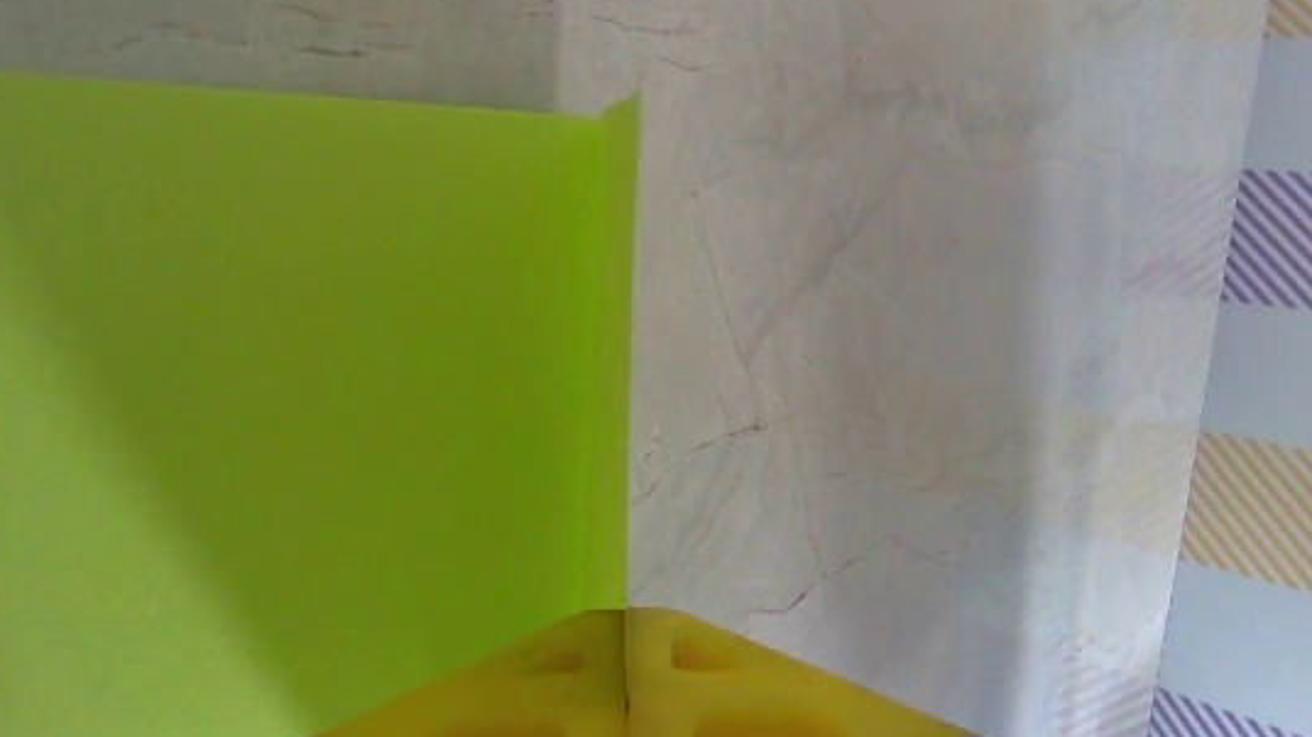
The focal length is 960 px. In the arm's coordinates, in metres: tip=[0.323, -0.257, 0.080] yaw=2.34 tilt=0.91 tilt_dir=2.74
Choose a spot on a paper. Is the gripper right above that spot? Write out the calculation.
Paper: at (285, 351)
Going straight down, the gripper lands at: (306, 526)
Error right in the picture ≈ -0.001 m
Error up in the picture ≈ 0.025 m
Picture right, in the arm's axes = (cos(yaw), sin(yaw)) = (cos(2.34), sin(2.34)) = (-0.696, 0.718)
Picture up, in the arm's axes = (-sin(yaw), cos(yaw)) = (-0.718, -0.696)
Move = error right × picture right + error up × picture up = -0.001 × (-0.696, 0.718) + 0.025 × (-0.718, -0.696) = (-0.017, -0.018) m
New position = tip + move = (0.323, -0.257) + (-0.017, -0.018) = (0.306, -0.275) m
Distance to move = √((-0.017)² + (-0.018)²) = 0.025 m
Lined up (within 0.02 m)? 0.025 ≥ 0.02, so no
